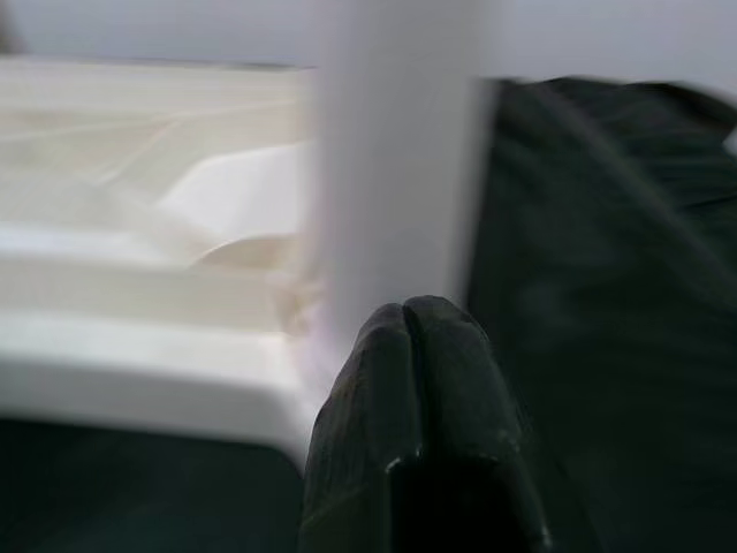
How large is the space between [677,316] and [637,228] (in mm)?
89

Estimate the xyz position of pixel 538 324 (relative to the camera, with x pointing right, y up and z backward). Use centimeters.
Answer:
(8.1, -2.5, -22.3)

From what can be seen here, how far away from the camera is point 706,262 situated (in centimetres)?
28.0

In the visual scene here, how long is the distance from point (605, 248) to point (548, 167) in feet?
0.358

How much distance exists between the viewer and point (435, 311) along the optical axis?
7.8 centimetres

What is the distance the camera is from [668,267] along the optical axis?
0.897 feet

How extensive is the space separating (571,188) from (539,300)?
0.487ft

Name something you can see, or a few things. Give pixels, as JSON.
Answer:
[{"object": "leg", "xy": [387, 172]}]

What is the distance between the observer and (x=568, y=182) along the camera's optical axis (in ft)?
1.161

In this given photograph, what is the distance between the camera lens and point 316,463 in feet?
0.214

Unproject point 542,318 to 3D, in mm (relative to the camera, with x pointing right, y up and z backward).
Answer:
(85, -23, -228)

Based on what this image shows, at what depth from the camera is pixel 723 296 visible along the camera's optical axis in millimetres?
253

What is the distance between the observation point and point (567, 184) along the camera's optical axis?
351 mm

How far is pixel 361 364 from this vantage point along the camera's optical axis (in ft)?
0.231
